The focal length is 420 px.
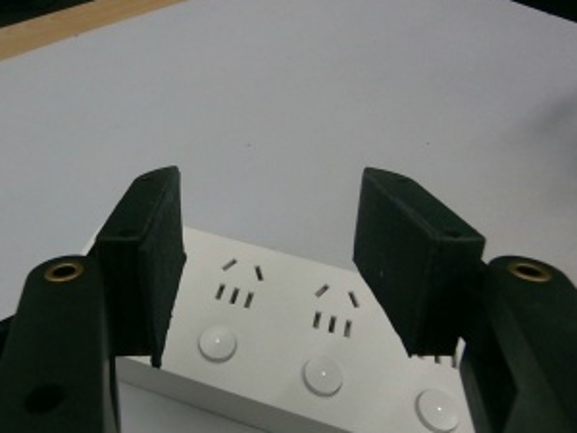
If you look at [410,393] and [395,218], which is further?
[410,393]

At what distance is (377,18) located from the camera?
17.05 inches

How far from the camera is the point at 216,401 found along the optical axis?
163 millimetres

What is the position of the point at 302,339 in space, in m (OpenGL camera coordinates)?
(0.005, -0.049, -0.169)

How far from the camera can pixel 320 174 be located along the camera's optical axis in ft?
0.908

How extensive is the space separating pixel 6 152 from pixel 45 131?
0.098ft

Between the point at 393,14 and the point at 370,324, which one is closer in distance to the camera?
the point at 370,324

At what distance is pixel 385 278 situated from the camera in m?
0.098

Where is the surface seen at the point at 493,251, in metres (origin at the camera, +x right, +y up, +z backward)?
(0.115, -0.020, -0.250)

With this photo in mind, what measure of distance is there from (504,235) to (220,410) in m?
0.191

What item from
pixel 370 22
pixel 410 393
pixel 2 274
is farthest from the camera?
pixel 370 22

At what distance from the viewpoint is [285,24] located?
1.345ft

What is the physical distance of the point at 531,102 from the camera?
0.354 metres

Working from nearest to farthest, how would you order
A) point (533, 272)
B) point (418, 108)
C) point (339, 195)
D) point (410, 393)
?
1. point (533, 272)
2. point (410, 393)
3. point (339, 195)
4. point (418, 108)

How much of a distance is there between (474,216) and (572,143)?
0.119 m

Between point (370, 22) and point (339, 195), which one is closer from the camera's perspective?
point (339, 195)

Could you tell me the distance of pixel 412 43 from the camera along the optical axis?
40.4 centimetres

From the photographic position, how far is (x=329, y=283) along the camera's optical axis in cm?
18.7

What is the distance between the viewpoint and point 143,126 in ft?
0.955

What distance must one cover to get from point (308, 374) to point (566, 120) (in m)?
0.303

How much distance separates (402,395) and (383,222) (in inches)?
3.61

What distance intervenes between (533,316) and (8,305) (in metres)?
0.218

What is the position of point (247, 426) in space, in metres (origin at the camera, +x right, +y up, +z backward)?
(-0.017, -0.088, -0.173)
